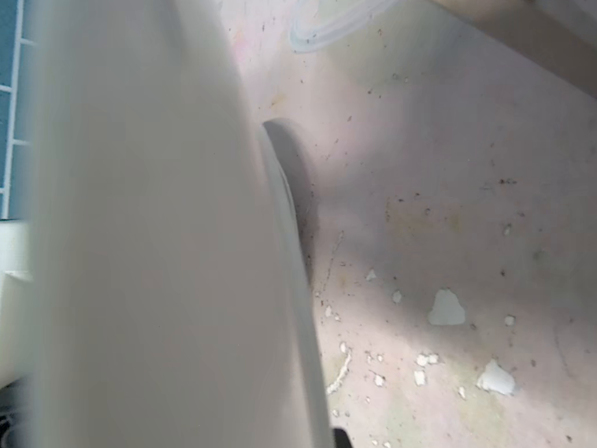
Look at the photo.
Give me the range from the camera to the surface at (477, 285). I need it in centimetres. around 18 cm
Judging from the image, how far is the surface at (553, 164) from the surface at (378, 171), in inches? around 4 in
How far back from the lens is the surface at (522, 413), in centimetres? around 16 cm
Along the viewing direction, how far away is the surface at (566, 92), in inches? around 6 in
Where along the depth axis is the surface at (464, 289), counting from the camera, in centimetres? around 19 cm
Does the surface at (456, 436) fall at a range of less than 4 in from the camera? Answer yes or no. no
